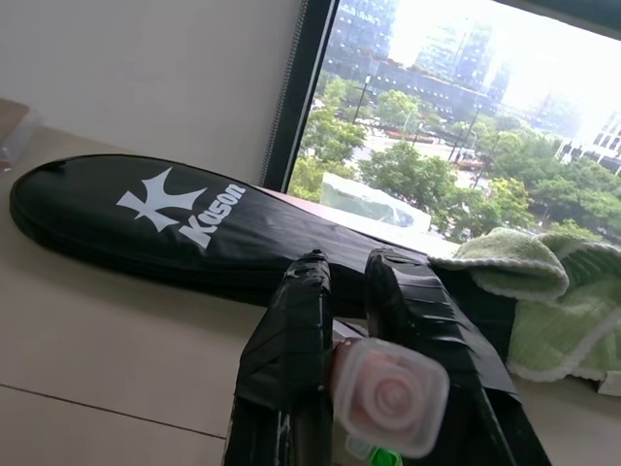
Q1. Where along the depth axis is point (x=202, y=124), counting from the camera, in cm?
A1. about 62.3 centimetres

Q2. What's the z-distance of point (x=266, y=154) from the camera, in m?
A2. about 0.650 metres

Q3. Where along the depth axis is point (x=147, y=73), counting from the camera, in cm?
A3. about 59.3 centimetres

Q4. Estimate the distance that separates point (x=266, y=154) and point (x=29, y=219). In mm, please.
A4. about 409 millimetres

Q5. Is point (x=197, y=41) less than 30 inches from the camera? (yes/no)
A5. yes

